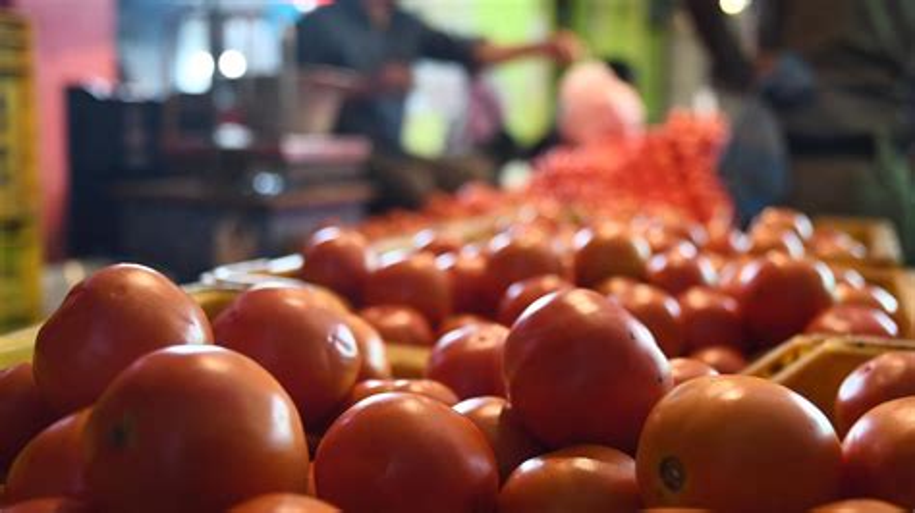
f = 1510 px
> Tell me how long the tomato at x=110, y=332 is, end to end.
6.4 cm
